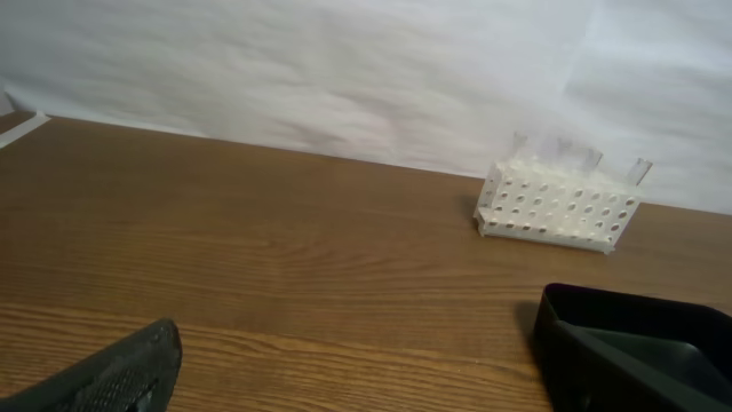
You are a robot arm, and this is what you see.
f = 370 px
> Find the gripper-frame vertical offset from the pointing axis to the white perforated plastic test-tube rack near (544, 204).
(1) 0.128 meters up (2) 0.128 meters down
2
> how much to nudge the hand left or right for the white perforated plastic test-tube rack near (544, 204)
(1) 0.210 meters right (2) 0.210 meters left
1
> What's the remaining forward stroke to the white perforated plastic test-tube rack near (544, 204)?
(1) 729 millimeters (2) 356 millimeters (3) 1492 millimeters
2
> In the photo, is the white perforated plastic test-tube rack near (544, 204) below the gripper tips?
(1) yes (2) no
2
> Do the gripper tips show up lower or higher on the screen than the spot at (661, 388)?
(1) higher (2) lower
1
